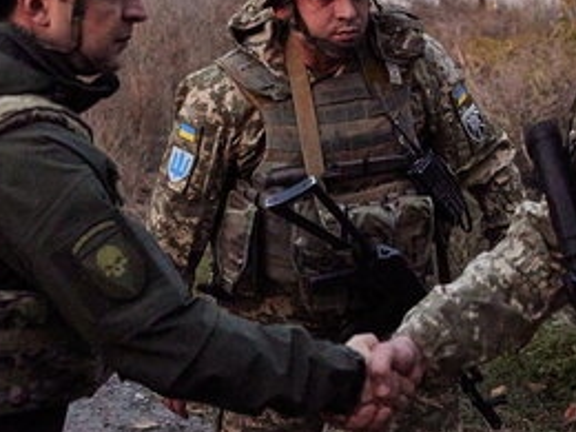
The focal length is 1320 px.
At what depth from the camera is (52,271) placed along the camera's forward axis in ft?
8.75

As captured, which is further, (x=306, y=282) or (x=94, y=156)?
(x=306, y=282)

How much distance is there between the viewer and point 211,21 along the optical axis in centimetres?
1271

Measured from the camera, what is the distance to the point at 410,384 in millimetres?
3302

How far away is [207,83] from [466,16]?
13.7m

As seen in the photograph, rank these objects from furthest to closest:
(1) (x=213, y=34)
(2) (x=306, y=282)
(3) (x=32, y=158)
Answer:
(1) (x=213, y=34), (2) (x=306, y=282), (3) (x=32, y=158)

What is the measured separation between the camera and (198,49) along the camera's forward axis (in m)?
11.6

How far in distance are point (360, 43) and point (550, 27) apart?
10735 millimetres

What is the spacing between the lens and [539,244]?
10.8ft

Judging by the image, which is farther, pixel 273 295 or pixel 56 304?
pixel 273 295

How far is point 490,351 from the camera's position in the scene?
3.36 m

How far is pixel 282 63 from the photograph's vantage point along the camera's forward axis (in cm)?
439

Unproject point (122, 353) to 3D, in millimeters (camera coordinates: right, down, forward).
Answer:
(-342, 284, 2747)

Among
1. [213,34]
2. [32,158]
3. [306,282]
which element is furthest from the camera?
[213,34]

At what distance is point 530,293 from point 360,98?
1.21 m

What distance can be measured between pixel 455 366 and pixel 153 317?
97cm

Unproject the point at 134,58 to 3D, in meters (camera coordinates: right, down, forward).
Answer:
(-1.28, -1.31, 10.96)

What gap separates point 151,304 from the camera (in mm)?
2715

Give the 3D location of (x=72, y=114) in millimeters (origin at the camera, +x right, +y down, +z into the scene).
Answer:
(-471, -222, 2866)

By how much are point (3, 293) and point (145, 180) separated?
21.5 ft

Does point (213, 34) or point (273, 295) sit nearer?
point (273, 295)

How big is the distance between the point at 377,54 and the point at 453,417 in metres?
1.21

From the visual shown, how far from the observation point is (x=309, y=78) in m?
4.32
